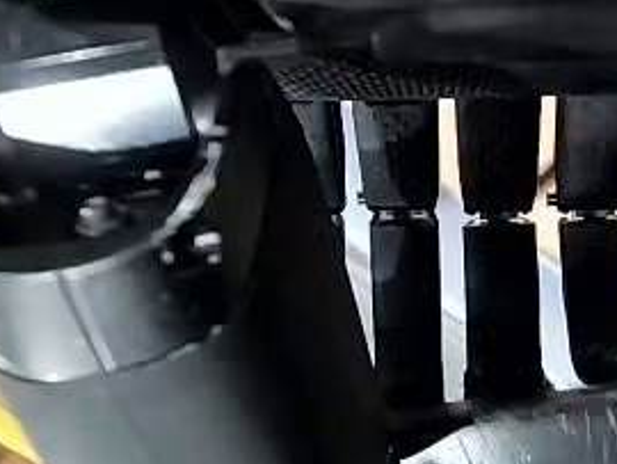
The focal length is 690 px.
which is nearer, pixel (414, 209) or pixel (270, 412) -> pixel (270, 412)
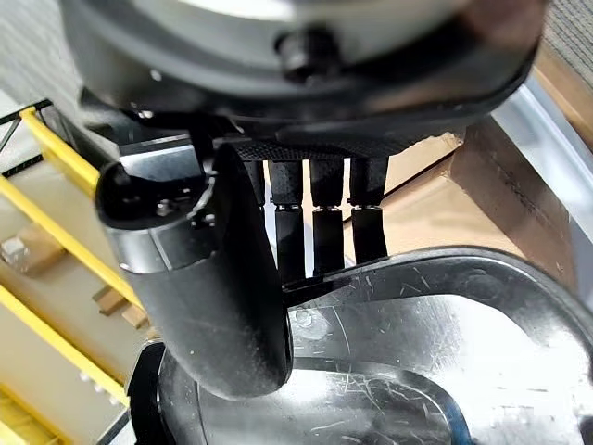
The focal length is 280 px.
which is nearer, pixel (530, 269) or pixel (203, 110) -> pixel (203, 110)
